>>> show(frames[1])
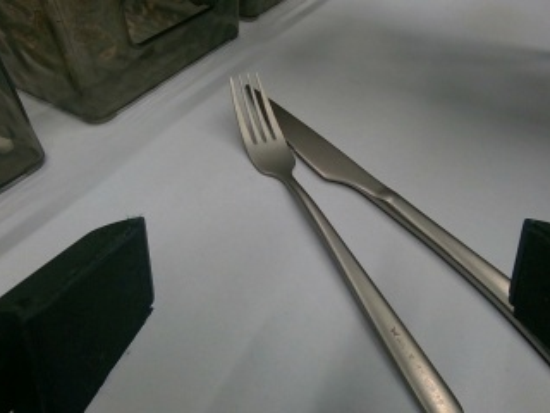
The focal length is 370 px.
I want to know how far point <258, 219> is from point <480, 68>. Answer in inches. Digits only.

9.6

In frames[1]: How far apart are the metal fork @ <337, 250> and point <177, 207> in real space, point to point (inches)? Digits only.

3.1

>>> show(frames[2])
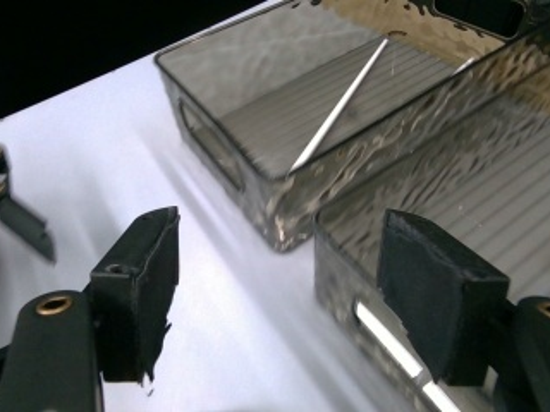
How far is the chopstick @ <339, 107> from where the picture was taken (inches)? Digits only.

12.9

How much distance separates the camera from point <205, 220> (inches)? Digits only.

10.5

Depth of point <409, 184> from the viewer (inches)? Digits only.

8.9

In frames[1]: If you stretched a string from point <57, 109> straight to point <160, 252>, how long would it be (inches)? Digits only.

4.8

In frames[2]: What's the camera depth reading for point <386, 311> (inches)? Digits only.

5.4

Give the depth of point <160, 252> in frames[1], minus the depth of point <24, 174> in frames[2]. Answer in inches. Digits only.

-5.8

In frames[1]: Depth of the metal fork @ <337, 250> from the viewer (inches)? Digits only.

6.6

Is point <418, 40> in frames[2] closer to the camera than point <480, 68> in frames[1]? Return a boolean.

False

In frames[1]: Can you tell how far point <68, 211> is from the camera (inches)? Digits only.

7.0

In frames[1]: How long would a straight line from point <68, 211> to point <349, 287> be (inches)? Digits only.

5.2

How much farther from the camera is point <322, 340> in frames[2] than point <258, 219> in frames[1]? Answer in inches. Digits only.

1.2

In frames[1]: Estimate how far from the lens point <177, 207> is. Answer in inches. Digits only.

7.2

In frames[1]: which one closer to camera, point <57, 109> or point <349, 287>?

point <349, 287>

